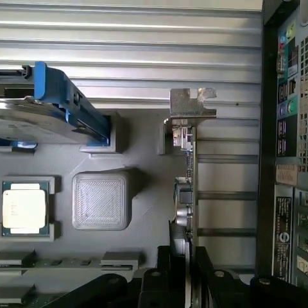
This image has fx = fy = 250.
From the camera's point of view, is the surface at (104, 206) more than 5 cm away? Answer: Yes
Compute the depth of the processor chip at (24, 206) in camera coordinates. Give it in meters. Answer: Around 0.251 m
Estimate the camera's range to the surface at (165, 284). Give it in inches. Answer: Around 3.5 in
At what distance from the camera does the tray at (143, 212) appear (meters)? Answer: Around 0.265 m
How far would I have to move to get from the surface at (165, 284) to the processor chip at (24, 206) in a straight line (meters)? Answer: Around 0.210 m
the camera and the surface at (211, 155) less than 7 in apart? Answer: No
